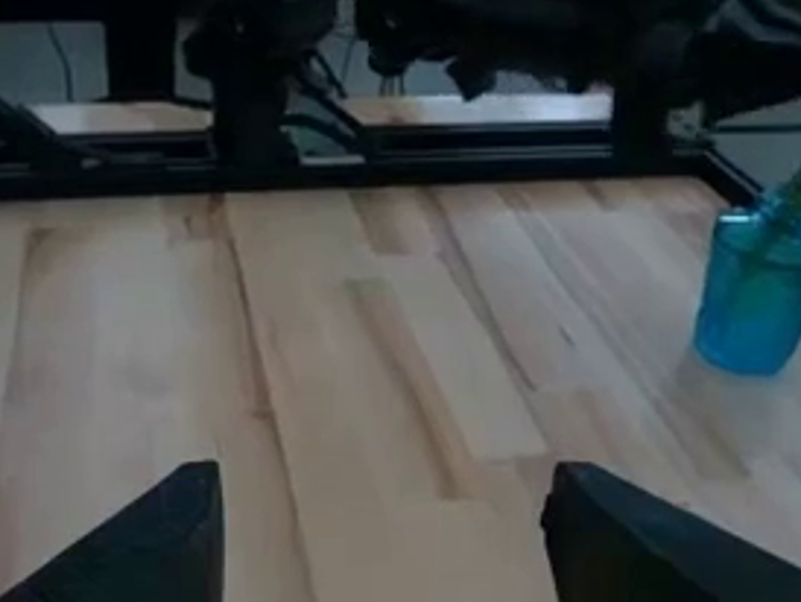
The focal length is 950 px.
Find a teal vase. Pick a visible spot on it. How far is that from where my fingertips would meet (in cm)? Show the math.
Where the fingertips would meet: pixel (400, 500), depth ≈ 10.9 cm
Teal vase: pixel (776, 249), depth ≈ 50.2 cm
Ahead = object depth - fingertip depth = 50.2 - 10.9 = 39.3 cm
Right of the fingertips ≈ 23.8 cm
Down from the fingertips ≈ -6.5 cm
Total distance = √(ahead² + right² + down²) = √(39.3² + 23.8² + (-6.5)²) = 46.4 cm
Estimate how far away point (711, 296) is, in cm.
53.7
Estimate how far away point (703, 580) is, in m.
0.074
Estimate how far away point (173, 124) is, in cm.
77.7
